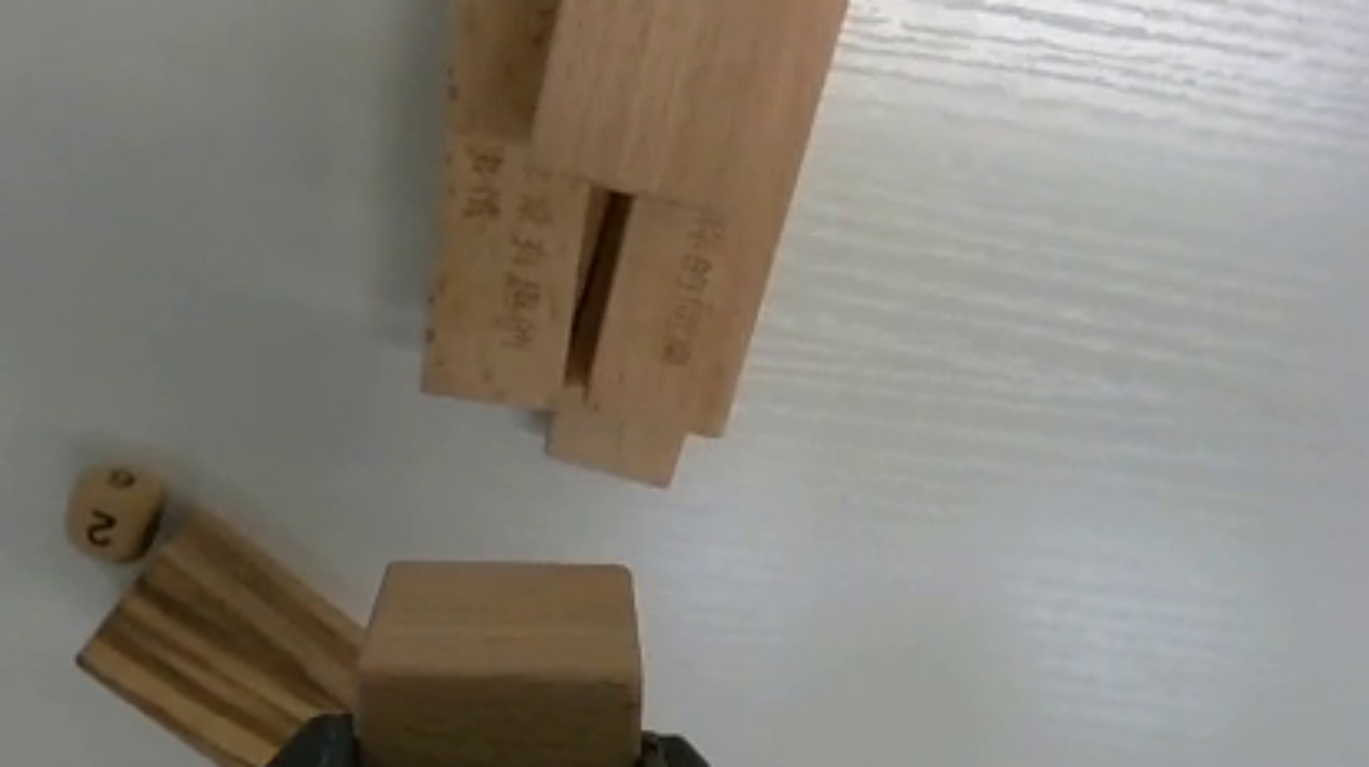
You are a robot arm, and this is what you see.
To place the striped block seen at [210, 652] at the horizontal centre of the image, should we move it left or right? Answer: Right.
Should the little die go left or right if it is to be horizontally centred in this photo? Answer: Right.
Is the striped block seen at [210, 652] positioned on the right or on the left of the plain cube seen at [496, 695], as seen in the image? Answer: Left.
Does the little die measure over 39 mm across? Answer: No.
With the little die as the reference, is the striped block seen at [210, 652] down or up on screen? Answer: Down.
Hey, can you tell me whether the little die is closer to the camera or farther from it than the plain cube seen at [496, 695]? Answer: Farther.
